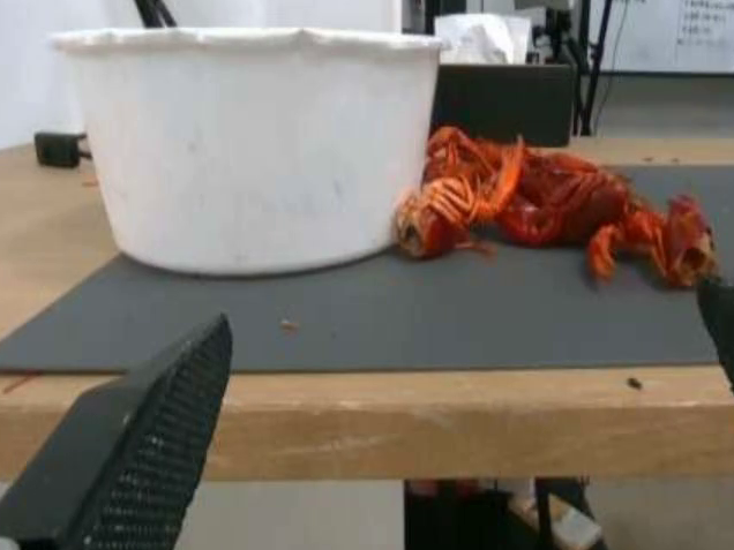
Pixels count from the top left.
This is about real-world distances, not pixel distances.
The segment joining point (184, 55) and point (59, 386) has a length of 11.4 centimetres.
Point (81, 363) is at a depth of 21.7 centimetres.
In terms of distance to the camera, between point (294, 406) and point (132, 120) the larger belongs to point (132, 120).
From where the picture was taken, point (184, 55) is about 25.0 centimetres away.
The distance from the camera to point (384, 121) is 28.5 centimetres.
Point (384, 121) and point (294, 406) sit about 13.6 centimetres from each other.
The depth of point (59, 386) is 20.6 centimetres.
